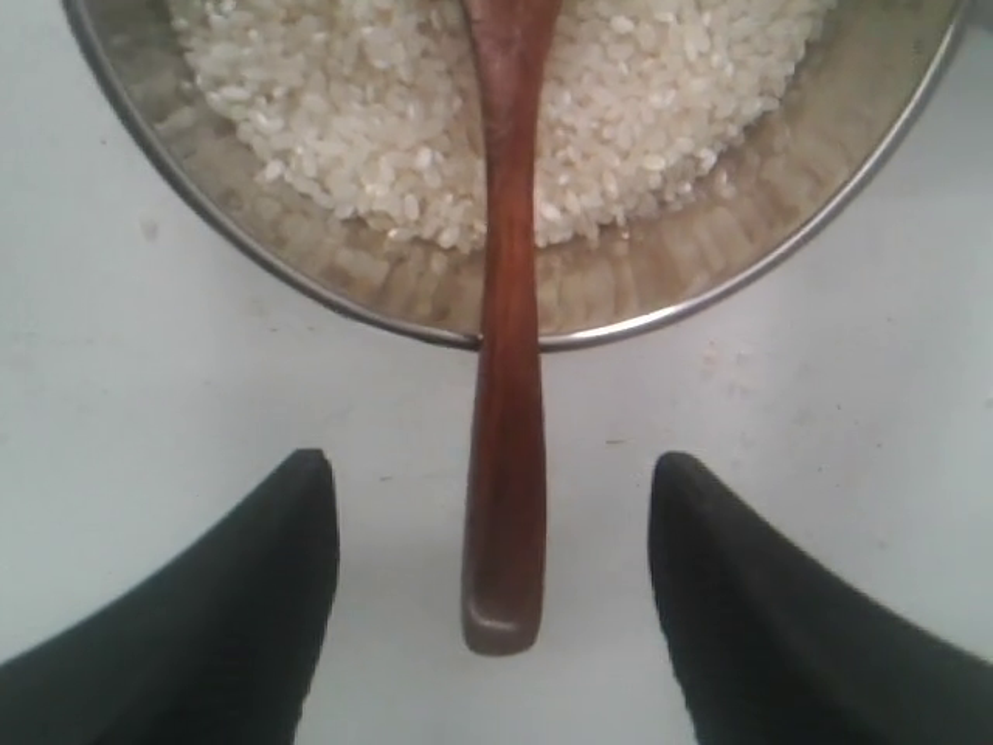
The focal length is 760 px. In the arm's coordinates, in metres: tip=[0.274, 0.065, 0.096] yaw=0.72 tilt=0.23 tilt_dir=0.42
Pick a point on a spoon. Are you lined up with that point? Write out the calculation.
Spoon: at (511, 390)
Going straight down, the gripper lands at: (410, 307)
Offset right in the image ≈ 0.008 m
Offset up in the image ≈ 0.017 m (measured in the arm's xy plane; from this camera angle, the point appears below the landing spot)
Image right, in the arm's axes = (cos(yaw), sin(yaw)) = (cos(0.72), sin(0.72)) = (0.752, 0.659)
Image up, in the arm's axes = (-sin(yaw), cos(yaw)) = (-0.659, 0.752)
Move = offset right × image right + offset up × image up = 0.008 × (0.752, 0.659) + 0.017 × (-0.659, 0.752) = (-0.005, 0.018) m
New position = tip + move = (0.274, 0.065) + (-0.005, 0.018) = (0.269, 0.083) m
Length of the move = √((-0.005)² + 0.018²) = 0.019 m
Lined up (within 0.02 m)? 0.019 < 0.02, so yes
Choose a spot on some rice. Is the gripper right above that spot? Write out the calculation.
Rice: at (343, 126)
Going straight down, the gripper lands at: (410, 307)
Offset right in the image ≈ -0.017 m
Offset up in the image ≈ 0.056 m
Image right, in the arm's axes = (cos(yaw), sin(yaw)) = (cos(0.72), sin(0.72)) = (0.752, 0.659)
Image up, in the arm's axes = (-sin(yaw), cos(yaw)) = (-0.659, 0.752)
Move = offset right × image right + offset up × image up = -0.017 × (0.752, 0.659) + 0.056 × (-0.659, 0.752) = (-0.050, 0.031) m
New position = tip + move = (0.274, 0.065) + (-0.050, 0.031) = (0.224, 0.096) m
Length of the move = √((-0.050)² + 0.031²) = 0.059 m
Lined up (within 0.02 m)? 0.059 ≥ 0.02, so no
